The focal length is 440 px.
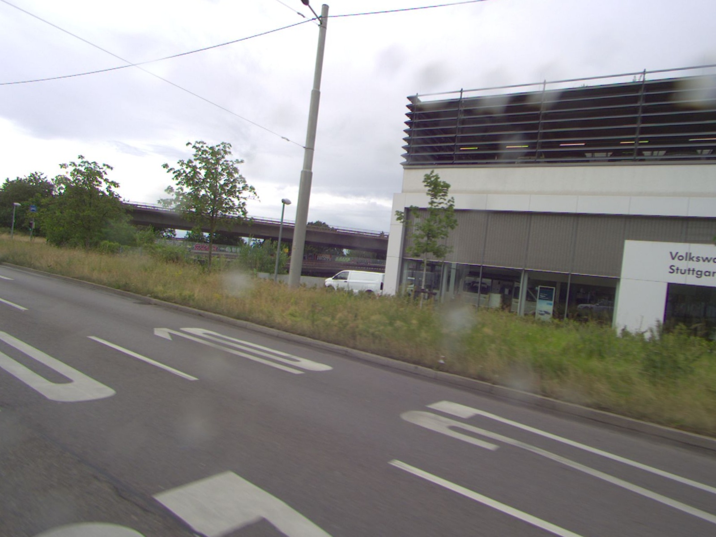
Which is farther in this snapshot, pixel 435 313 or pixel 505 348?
pixel 435 313

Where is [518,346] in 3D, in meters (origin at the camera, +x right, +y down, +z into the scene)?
(3.21, 1.50, 8.69)

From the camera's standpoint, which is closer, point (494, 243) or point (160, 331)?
point (160, 331)

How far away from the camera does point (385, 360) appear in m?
8.23

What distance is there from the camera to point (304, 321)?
10.9 m

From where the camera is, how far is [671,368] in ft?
23.1

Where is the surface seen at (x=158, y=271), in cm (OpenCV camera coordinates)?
(-813, 15, 1835)

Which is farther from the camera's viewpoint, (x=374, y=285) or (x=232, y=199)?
(x=374, y=285)

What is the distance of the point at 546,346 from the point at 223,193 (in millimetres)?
16130

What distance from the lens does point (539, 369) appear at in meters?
7.46

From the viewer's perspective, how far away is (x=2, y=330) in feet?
23.5

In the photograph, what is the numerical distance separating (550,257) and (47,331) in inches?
865

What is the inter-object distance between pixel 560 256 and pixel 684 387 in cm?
1730

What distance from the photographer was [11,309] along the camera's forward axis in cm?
924

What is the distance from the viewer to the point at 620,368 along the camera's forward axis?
7.59m

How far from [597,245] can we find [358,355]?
18.3 meters

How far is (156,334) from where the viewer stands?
866cm

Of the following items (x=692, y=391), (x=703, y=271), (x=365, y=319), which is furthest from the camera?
(x=703, y=271)

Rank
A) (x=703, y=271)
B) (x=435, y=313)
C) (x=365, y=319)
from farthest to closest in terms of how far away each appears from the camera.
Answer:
(x=703, y=271) > (x=435, y=313) > (x=365, y=319)

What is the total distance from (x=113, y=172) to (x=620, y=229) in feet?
90.8

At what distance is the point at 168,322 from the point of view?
10381 mm

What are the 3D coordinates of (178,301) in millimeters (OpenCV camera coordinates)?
(-5237, 937, 13086)

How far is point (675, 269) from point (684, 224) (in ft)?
7.08
